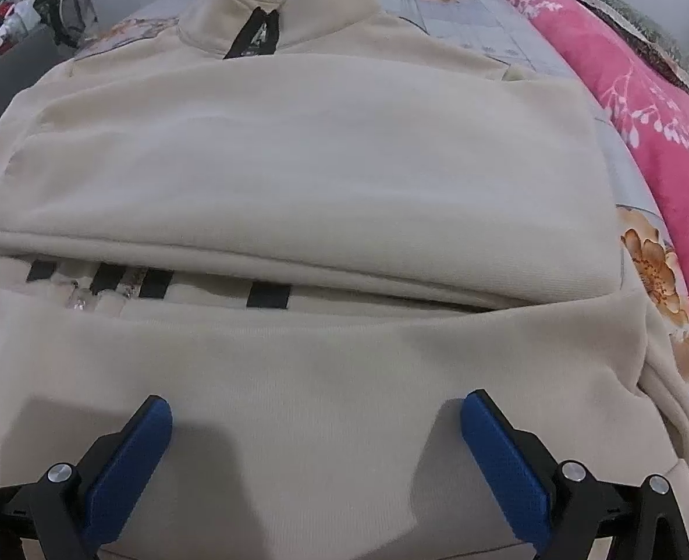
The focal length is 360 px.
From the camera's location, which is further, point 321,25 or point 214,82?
point 321,25

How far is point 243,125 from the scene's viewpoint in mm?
164

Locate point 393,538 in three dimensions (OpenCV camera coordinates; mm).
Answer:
(16, 77, 87)

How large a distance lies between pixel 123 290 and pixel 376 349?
0.11 m

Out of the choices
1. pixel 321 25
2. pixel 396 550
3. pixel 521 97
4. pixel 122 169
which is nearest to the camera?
pixel 396 550

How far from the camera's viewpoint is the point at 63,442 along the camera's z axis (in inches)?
3.60

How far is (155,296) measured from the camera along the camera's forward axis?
129 mm

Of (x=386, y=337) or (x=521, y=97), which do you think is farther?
(x=521, y=97)

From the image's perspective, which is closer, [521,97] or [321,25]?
[521,97]

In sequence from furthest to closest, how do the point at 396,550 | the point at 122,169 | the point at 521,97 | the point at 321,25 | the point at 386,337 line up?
the point at 321,25 → the point at 521,97 → the point at 122,169 → the point at 386,337 → the point at 396,550

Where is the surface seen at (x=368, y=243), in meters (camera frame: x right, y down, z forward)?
(0.008, -0.012, 0.123)

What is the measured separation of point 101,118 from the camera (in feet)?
0.57

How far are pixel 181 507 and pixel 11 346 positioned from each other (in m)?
0.11

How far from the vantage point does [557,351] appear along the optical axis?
0.12 meters

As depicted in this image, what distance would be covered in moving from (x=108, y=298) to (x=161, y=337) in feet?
0.13

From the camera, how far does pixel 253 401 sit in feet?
0.35

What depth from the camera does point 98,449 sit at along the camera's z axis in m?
0.07

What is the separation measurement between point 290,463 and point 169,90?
210mm

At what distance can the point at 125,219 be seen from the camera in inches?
5.09

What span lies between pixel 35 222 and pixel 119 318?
0.08 meters

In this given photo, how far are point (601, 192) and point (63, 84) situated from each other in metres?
0.40

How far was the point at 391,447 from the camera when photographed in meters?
0.10

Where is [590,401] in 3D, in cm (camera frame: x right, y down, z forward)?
(9.6, 4.4, 10.8)
